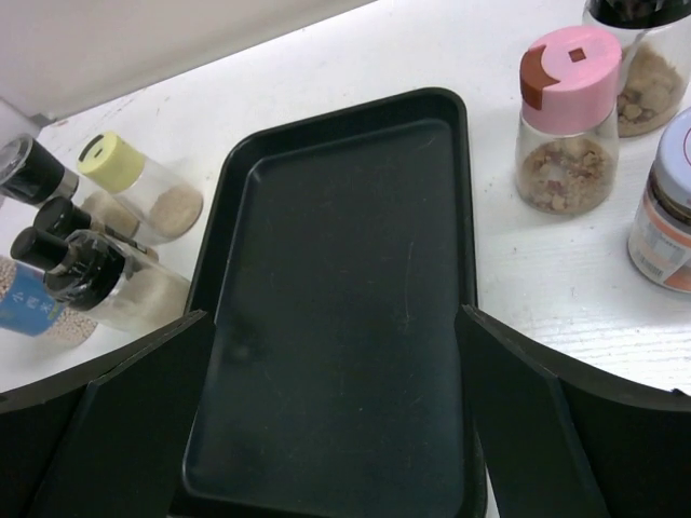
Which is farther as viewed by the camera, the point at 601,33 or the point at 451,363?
the point at 451,363

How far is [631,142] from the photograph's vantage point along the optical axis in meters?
0.295

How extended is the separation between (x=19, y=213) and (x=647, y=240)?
75.5 centimetres

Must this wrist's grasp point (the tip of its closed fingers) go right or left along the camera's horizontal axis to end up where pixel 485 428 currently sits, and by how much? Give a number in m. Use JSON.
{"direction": "right", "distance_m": 0.043}

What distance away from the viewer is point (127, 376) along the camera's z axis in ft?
0.297

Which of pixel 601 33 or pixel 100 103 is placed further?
pixel 100 103

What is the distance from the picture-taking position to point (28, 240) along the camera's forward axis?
27.9 centimetres

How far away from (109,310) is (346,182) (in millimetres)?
219

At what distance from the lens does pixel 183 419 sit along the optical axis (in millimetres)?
119

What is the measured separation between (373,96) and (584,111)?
241 mm

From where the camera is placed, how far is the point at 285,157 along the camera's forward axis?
432mm

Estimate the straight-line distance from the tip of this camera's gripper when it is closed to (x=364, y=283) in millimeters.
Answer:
182

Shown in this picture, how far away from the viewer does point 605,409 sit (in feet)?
0.207

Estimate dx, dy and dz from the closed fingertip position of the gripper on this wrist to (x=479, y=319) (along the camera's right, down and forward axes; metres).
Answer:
(0.044, -0.002, -0.024)

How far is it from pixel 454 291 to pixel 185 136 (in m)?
0.401

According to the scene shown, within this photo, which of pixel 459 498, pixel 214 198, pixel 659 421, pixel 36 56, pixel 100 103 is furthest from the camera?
pixel 100 103

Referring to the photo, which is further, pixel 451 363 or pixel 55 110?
pixel 55 110

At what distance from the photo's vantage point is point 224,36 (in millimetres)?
576

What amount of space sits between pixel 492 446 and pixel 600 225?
22.3cm

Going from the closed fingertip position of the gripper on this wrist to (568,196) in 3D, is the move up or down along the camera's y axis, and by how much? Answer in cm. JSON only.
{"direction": "up", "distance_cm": 6.2}

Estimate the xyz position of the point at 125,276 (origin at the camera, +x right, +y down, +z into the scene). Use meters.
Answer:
(-0.168, 0.011, 0.319)

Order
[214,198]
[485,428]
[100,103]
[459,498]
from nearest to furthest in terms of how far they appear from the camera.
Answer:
[485,428], [459,498], [214,198], [100,103]

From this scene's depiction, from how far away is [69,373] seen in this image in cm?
9.0

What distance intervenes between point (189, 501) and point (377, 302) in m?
0.197

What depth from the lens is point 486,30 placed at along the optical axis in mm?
399

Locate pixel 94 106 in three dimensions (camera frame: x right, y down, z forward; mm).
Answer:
(-421, -261, 699)

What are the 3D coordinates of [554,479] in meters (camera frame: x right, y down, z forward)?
(0.039, 0.041, 0.079)
